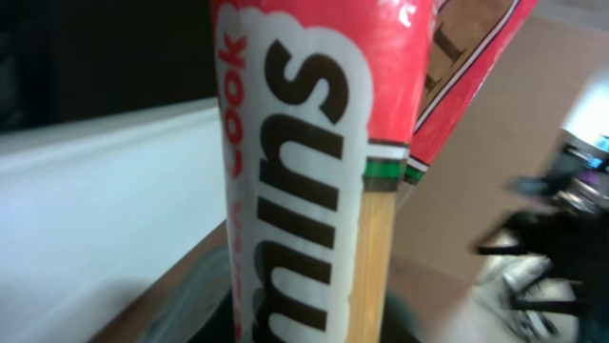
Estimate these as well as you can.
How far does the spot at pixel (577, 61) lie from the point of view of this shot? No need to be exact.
around 72cm
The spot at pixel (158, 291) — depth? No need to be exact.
around 66cm
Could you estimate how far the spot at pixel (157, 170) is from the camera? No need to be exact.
around 59cm
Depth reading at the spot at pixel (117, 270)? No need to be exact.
around 55cm
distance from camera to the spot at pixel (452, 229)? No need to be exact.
around 92cm
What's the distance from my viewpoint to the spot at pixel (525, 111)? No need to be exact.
around 77cm
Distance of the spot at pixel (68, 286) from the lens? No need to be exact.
around 46cm
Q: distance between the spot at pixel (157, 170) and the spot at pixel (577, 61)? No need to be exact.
around 96cm
